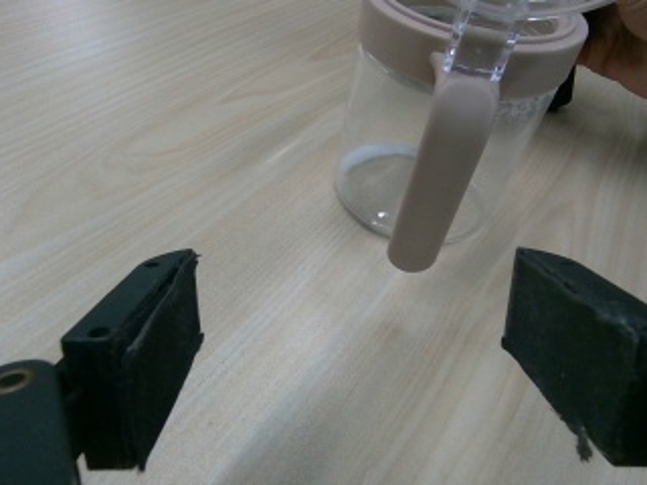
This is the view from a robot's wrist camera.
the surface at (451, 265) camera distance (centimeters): 19.7
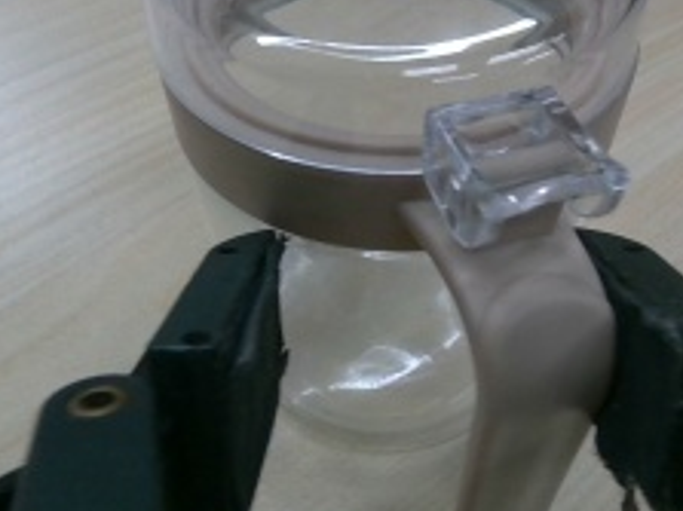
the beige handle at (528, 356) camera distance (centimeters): 7.7
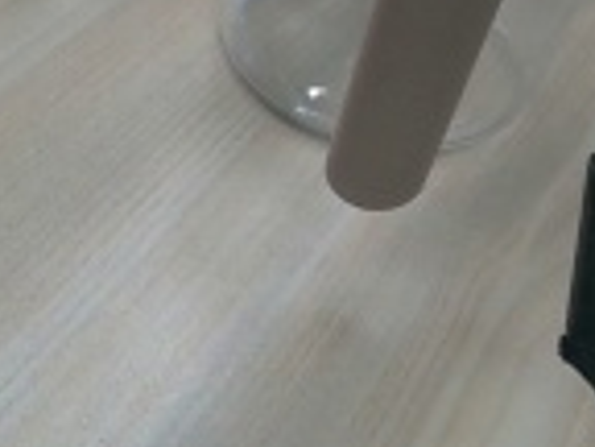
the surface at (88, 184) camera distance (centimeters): 18.5
